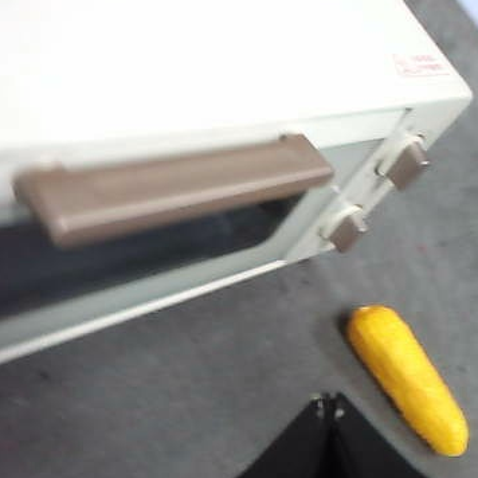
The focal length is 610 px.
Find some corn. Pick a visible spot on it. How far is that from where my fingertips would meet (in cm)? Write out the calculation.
Where the fingertips would meet: at (334, 437), depth ≈ 12.3 cm
Corn: at (407, 380), depth ≈ 47.2 cm
Ahead = object depth - fingertip depth = 47.2 - 12.3 = 34.9 cm
Right of the fingertips ≈ 5.9 cm
Down from the fingertips ≈ 4.0 cm
Total distance = √(ahead² + right² + down²) = √(34.9² + 5.9² + 4.0²) = 35.6 cm
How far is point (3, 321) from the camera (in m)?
0.30
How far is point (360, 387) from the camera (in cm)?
48.5
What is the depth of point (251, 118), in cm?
26.0
